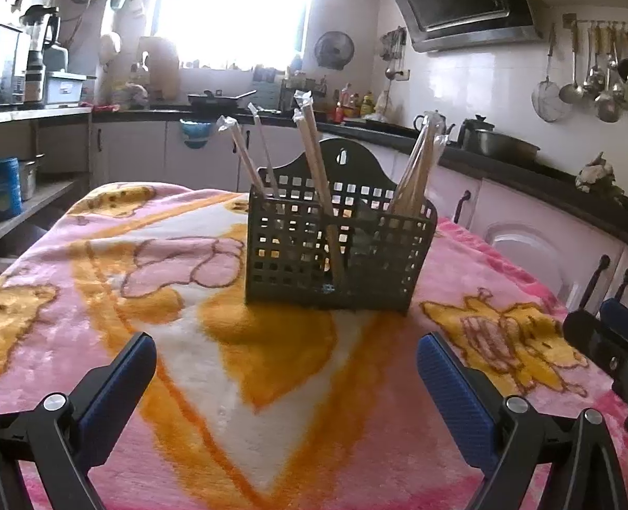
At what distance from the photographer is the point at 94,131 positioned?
1.31m

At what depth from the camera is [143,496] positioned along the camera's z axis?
117 millimetres

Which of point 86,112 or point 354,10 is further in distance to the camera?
point 354,10

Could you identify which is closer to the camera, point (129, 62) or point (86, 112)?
point (86, 112)

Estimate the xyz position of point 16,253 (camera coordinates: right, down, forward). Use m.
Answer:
(-1.073, 0.002, 0.793)

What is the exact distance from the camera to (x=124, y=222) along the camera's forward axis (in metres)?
0.44

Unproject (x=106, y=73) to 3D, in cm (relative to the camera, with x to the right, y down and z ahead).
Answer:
(-132.8, -119.6, 152.1)

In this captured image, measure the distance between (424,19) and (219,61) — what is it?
1.40 meters

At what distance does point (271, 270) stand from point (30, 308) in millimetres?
251

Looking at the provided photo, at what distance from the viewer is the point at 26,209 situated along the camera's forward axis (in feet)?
2.54

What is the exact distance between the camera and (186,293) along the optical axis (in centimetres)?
30.3

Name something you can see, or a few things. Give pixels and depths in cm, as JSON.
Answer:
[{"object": "dark perforated utensil caddy", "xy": [337, 251], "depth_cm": 30.3}]

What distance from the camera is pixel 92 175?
1.40 meters

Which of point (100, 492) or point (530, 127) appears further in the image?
point (530, 127)

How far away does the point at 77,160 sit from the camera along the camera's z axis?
1329mm

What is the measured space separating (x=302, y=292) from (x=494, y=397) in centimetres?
25.2

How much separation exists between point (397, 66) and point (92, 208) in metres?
2.04

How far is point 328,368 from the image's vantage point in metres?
0.24
